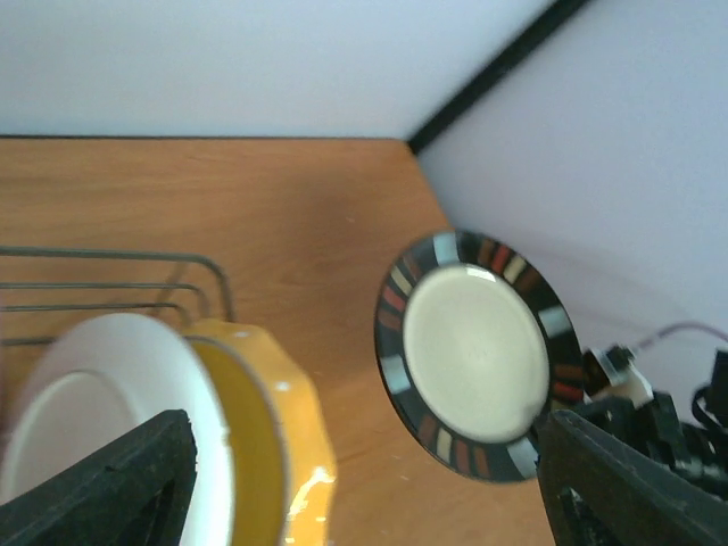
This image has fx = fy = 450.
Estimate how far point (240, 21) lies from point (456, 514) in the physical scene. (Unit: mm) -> about 562 millimetres
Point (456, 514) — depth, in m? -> about 0.506 metres
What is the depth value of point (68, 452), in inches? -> about 9.5 inches
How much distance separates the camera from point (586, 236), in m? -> about 0.646 metres
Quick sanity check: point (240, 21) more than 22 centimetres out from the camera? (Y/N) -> Y
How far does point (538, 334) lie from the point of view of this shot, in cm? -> about 43.7 centimetres
